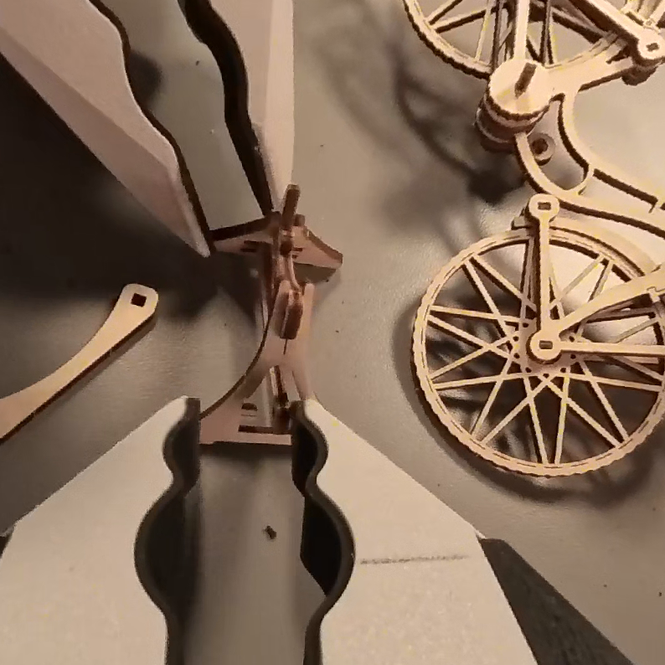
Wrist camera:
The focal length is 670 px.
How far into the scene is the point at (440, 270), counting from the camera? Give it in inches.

It's roughly 7.4 inches from the lens.

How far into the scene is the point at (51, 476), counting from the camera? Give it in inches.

It's roughly 5.5 inches from the lens.

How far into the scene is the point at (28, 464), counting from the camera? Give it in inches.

It's roughly 5.5 inches from the lens.

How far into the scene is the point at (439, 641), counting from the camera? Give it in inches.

It's roughly 3.0 inches from the lens.

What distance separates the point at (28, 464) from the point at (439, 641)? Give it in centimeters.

Approximately 10.2 centimeters.

